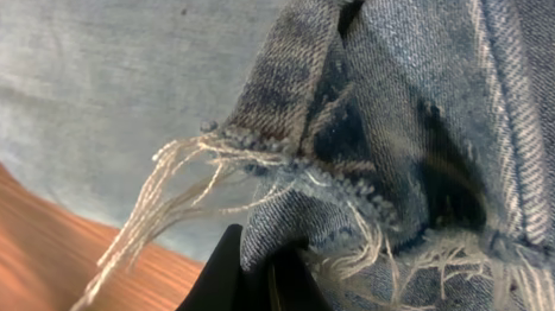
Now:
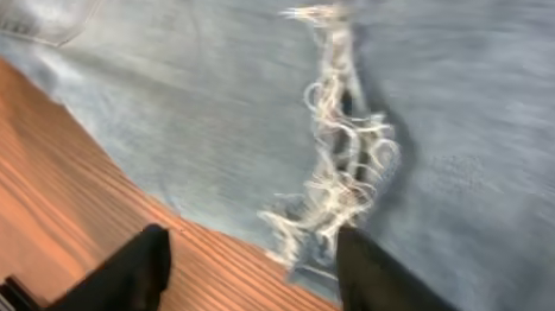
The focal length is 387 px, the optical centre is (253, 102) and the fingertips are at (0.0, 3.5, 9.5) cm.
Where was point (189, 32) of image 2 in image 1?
[52, 48]
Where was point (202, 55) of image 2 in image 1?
[64, 67]
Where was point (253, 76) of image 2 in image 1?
[105, 82]
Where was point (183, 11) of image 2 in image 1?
[45, 29]
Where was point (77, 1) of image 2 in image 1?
out of view
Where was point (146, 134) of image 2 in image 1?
[28, 145]
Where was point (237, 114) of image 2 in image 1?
[95, 118]
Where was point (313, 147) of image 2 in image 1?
[156, 140]
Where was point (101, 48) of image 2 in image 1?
out of view
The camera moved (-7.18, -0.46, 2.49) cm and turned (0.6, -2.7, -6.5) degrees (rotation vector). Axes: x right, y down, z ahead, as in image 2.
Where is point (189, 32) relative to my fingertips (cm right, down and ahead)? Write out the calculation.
Same point in image 1: (52, 48)
Lens distortion: small
With the camera's turn undone = (52, 48) rotated by (-0.6, 2.7, 6.5) degrees = (82, 32)
Disparity in x = 82 - 189 = -107 px
Pixels from centre = 82 - 253 = -171 px
Depth = (focal length * move right - pixels from centre * move ahead) / disparity = (387 * (-7.18) - (-171) * 2.49) / (-107) = (-2778.66 - (-425.79)) / (-107) = -2352.87 / (-107) = 22.0 cm
Right of the camera = (x - centre x) * depth / focal length = (189 - 253) * 22.0 / 387 = -3.6 cm
Down from the camera = (y - centre y) * depth / focal length = (32 - 102) * 22.0 / 387 = -4.0 cm
Offset = (right, down, depth) - fingertips = (-3.6, -4.0, 22.0) - (0.0, 3.5, 9.5) = (-3.6, -7.5, 12.5) cm
Between the fingers? no
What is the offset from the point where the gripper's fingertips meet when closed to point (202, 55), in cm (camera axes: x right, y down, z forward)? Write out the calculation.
Same point in image 1: (64, 67)
Lens distortion: small
With the camera's turn undone = (64, 67) rotated by (-0.6, 2.7, 6.5) degrees = (91, 52)
Disparity in x = 91 - 202 = -111 px
Pixels from centre = 91 - 253 = -162 px
Depth = (focal length * move right - pixels from centre * move ahead) / disparity = (387 * (-7.18) - (-162) * 2.49) / (-111) = (-2778.66 - (-403.38)) / (-111) = -2375.28 / (-111) = 21.4 cm
Right of the camera = (x - centre x) * depth / focal length = (202 - 253) * 21.4 / 387 = -2.8 cm
Down from the camera = (y - centre y) * depth / focal length = (55 - 102) * 21.4 / 387 = -2.6 cm
Offset = (right, down, depth) - fingertips = (-2.8, -2.6, 21.4) - (0.0, 3.5, 9.5) = (-2.8, -6.1, 11.9) cm
Between the fingers? no
